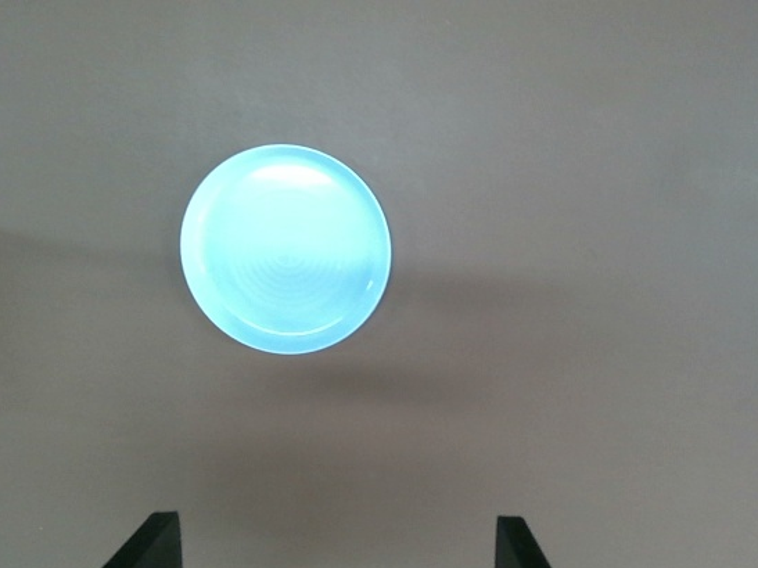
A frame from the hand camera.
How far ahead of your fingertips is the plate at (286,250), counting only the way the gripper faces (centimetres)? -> 34.1 cm.
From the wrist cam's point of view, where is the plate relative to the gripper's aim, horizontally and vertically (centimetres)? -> 7.1 cm to the left, 9.8 cm up.
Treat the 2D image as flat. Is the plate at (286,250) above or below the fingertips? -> Above.
